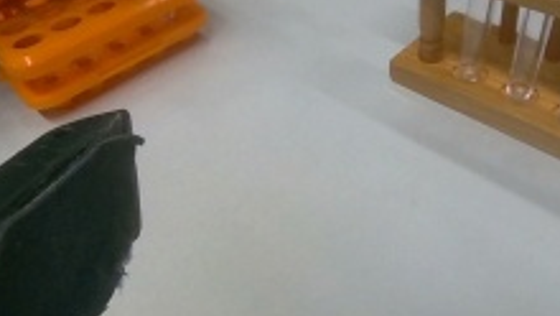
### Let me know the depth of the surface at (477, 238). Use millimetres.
240 millimetres

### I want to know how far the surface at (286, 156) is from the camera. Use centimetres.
29.6 centimetres

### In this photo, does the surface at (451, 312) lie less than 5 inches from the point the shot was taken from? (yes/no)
No

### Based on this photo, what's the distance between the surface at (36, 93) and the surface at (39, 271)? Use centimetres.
28.7 centimetres

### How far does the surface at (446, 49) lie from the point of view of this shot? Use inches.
12.3 inches

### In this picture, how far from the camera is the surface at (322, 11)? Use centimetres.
39.1 centimetres

